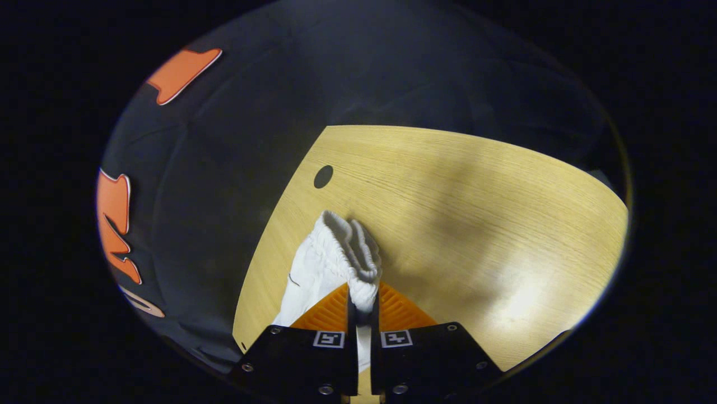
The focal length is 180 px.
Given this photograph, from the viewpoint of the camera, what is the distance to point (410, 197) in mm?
201

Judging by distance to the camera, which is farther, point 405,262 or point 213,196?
point 213,196

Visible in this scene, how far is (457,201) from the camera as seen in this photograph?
0.162m

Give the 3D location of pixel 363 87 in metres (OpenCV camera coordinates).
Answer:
(0.007, -0.327, 0.342)

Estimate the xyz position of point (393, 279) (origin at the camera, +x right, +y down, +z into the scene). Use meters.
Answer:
(0.035, 0.087, 0.173)

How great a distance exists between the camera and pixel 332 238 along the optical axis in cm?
16.8

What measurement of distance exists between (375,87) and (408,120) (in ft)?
0.443

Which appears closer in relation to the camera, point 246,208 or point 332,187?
point 332,187

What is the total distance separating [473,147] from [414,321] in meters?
0.205

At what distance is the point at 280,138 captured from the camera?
1.100ft

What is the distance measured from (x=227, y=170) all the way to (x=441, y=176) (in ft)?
1.227

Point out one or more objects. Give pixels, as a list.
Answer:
- waistband (350, 247)

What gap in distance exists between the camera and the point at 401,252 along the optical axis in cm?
18.1

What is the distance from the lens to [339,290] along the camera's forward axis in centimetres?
12.3

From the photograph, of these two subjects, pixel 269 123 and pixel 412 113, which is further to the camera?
pixel 412 113

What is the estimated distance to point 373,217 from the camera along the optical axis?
22.3 centimetres

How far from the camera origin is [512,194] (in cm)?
12.5

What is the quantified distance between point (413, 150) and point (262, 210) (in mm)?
375
